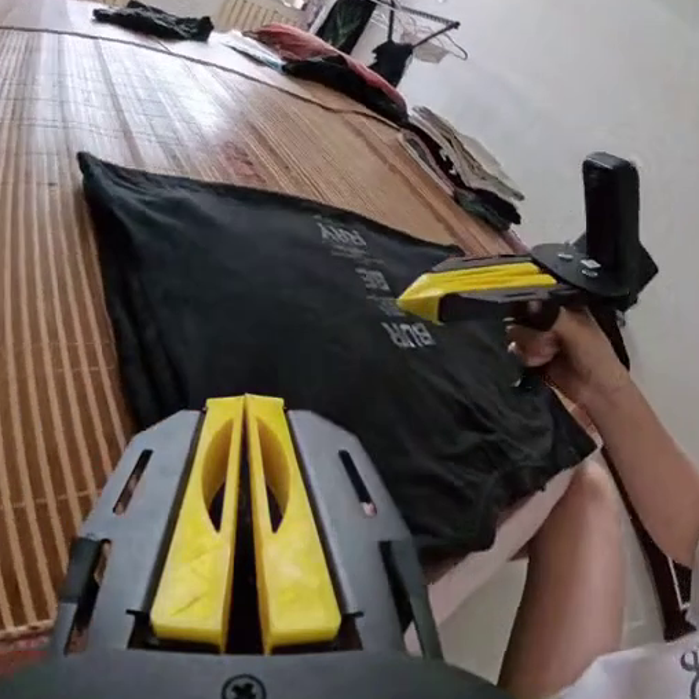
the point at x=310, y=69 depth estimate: 131.4 centimeters
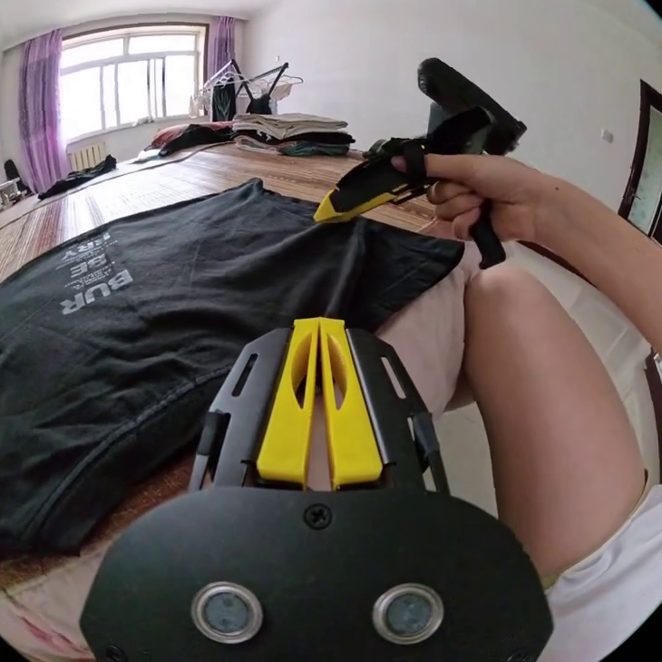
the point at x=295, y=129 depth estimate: 87.8 centimeters
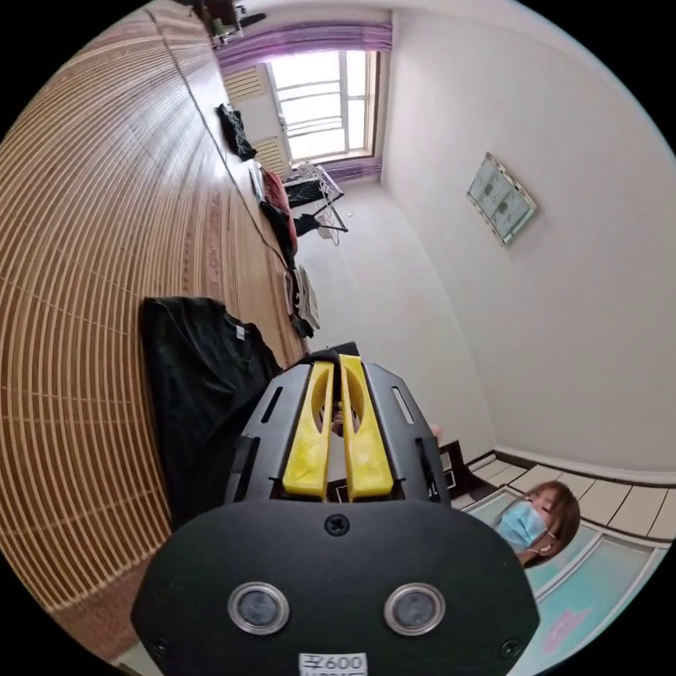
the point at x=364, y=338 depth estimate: 326.1 centimeters
